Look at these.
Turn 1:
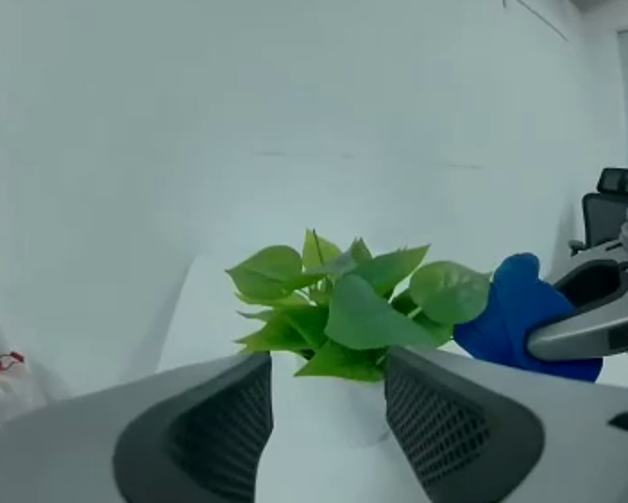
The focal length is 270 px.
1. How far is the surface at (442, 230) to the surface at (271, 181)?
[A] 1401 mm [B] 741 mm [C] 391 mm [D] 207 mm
B
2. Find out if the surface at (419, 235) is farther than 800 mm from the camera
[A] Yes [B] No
A
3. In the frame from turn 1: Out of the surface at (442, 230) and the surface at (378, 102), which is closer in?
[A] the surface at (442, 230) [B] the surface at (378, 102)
B
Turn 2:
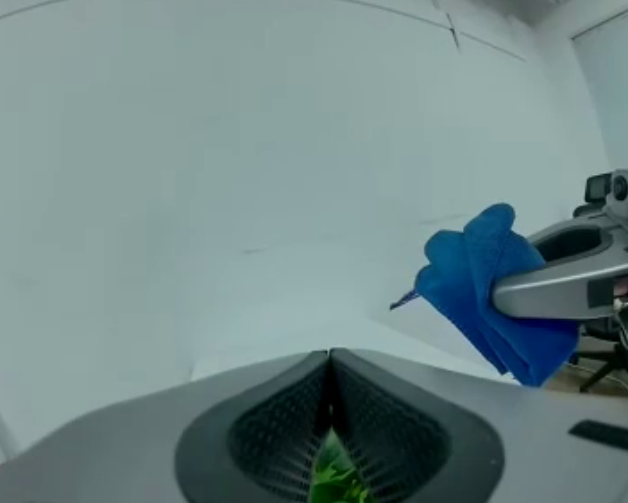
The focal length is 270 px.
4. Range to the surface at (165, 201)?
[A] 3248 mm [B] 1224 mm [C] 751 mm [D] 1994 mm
C
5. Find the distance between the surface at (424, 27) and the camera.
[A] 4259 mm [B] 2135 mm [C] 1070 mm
C
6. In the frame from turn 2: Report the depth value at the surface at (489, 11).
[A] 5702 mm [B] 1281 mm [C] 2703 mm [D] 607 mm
B
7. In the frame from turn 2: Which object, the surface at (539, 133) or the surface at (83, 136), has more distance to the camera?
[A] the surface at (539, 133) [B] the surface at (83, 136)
A
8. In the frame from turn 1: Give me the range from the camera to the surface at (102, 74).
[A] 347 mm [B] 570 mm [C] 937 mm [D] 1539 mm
B
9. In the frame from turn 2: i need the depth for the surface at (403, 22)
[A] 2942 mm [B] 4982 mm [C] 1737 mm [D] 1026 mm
D
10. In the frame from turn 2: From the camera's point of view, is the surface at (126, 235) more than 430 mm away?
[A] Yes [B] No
A
